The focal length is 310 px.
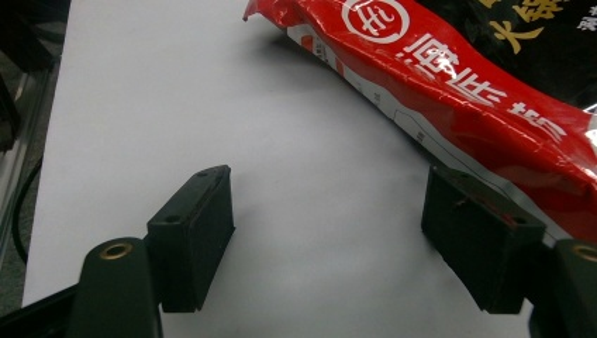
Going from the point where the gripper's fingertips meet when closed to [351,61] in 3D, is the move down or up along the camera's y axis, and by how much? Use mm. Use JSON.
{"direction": "up", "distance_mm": 47}

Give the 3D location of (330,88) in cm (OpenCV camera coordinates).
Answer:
(1.4, -3.7, 14.0)

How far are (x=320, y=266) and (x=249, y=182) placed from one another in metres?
0.041

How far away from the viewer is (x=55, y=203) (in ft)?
0.380

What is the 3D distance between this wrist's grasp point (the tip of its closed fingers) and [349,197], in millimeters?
10

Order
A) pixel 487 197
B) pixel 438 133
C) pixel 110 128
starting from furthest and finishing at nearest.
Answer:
pixel 110 128 → pixel 438 133 → pixel 487 197

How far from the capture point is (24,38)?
2.620 feet

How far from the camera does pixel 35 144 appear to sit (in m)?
0.793

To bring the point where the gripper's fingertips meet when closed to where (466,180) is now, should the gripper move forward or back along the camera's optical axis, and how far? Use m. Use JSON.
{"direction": "back", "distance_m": 0.029}

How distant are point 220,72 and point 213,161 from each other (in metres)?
0.049

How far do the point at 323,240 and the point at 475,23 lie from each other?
105 mm

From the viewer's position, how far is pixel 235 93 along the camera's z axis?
14.0cm

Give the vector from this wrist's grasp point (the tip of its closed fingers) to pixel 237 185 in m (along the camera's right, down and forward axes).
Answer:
(-0.033, -0.001, 0.005)

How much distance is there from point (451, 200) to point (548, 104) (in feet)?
0.195

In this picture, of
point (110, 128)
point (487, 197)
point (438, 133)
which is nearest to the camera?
point (487, 197)

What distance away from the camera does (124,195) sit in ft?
0.384

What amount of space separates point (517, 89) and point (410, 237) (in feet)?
0.211

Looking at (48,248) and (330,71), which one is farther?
(330,71)

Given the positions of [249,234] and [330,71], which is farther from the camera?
[330,71]

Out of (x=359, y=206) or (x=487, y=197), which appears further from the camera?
(x=359, y=206)

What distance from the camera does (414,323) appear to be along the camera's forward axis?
0.309ft

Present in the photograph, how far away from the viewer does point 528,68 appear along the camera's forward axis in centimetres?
11.2

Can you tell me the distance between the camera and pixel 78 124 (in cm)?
13.4

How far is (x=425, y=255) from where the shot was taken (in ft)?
0.341

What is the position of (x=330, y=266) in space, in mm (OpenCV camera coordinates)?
(11, 33, 103)

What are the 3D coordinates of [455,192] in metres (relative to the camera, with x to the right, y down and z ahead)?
(0.040, 0.006, 0.077)
